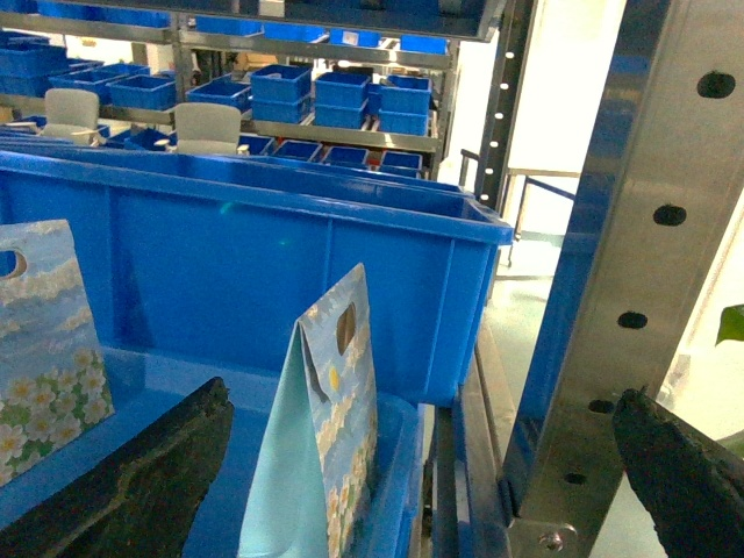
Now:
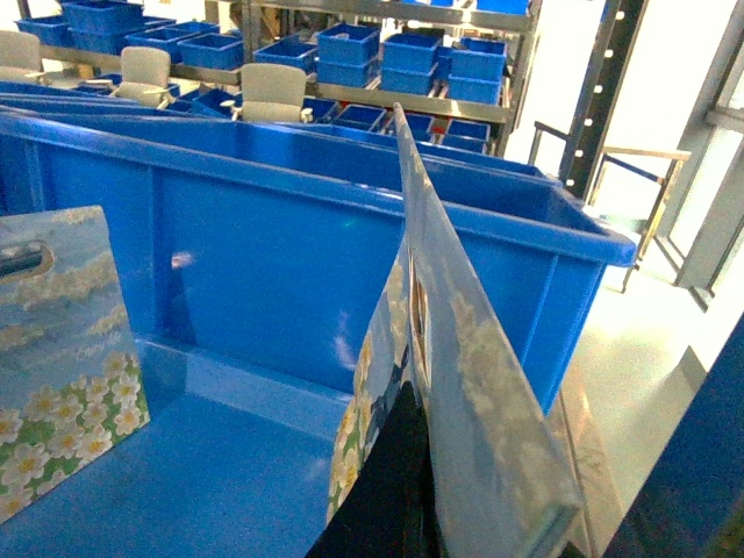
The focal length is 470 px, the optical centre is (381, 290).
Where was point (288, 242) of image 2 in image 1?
[234, 246]
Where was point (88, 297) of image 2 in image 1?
[58, 297]
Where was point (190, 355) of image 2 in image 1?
[148, 355]
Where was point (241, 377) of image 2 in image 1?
[197, 370]
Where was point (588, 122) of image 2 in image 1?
[494, 144]
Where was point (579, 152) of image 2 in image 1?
[489, 170]
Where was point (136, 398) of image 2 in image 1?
[102, 390]
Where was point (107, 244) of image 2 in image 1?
[73, 252]
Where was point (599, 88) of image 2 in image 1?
[500, 115]
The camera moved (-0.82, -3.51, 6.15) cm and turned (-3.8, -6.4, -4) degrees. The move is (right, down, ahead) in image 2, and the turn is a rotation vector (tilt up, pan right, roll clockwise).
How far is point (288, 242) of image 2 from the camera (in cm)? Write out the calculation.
In image 1: (234, 246)
Lens distortion: small
Corrected for the turn = (234, 246) rotated by (3.8, 6.4, 4) degrees = (293, 208)
Shift in y = 208 − 242 = -34 px
Pixels from centre = 208 − 290 = -82 px
Depth = (focal length × move down − pixels from centre × move ahead) ÷ shift = (470 × (-3.51) − (-82) × 6.15) ÷ (-34) = (-1649.7 − (-504.3)) ÷ (-34) = -1145.4 ÷ (-34) = 33.7 cm
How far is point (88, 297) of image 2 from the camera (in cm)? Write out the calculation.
In image 1: (58, 297)
Lens distortion: small
Corrected for the turn = (58, 297) rotated by (3.8, 6.4, 4) degrees = (131, 247)
Shift in y = 247 − 297 = -50 px
Pixels from centre = 247 − 290 = -43 px
Depth = (focal length × move down − pixels from centre × move ahead) ÷ shift = (470 × (-3.51) − (-43) × 6.15) ÷ (-50) = (-1649.7 − (-264.45)) ÷ (-50) = -1385.25 ÷ (-50) = 27.7 cm
